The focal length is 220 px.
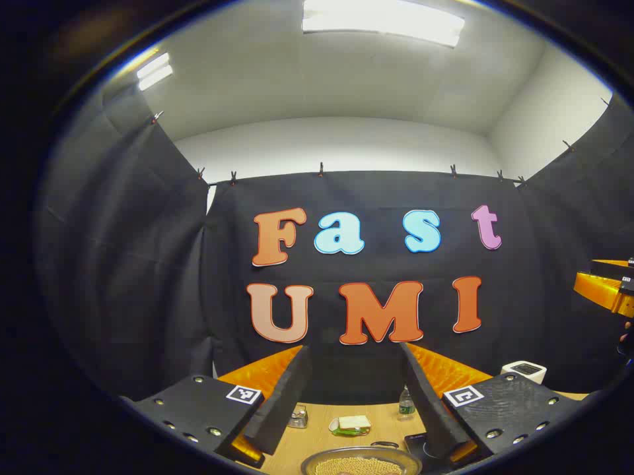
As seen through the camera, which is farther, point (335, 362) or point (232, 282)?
point (232, 282)

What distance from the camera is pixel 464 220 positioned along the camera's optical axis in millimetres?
892

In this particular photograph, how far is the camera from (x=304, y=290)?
92.1 centimetres

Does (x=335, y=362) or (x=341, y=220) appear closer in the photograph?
(x=335, y=362)

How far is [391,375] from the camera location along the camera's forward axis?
0.714 m

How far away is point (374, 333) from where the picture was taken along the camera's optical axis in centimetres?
80.5

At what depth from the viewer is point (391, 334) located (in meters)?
0.783

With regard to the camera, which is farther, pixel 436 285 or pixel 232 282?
pixel 232 282

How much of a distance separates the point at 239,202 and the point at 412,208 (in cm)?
98.1

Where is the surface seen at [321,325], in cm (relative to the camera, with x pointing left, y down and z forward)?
(-0.9, 44.1, 86.1)

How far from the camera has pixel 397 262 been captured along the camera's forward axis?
2.935ft

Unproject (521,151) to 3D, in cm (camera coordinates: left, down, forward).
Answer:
(-214.4, -112.5, 127.4)

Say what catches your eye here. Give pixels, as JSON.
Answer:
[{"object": "small glass jar", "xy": [298, 415]}, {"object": "sandwich", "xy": [351, 425]}, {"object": "plastic water bottle", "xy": [404, 404]}, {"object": "black cloth wall", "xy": [131, 277]}, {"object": "wooden table", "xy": [317, 439]}, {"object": "pot", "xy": [361, 462]}]

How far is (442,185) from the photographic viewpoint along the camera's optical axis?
3.367ft

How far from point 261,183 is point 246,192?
0.115 meters

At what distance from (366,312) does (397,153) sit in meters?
2.017

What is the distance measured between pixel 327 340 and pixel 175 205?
1093 mm

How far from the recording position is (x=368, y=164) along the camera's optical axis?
210.7 cm
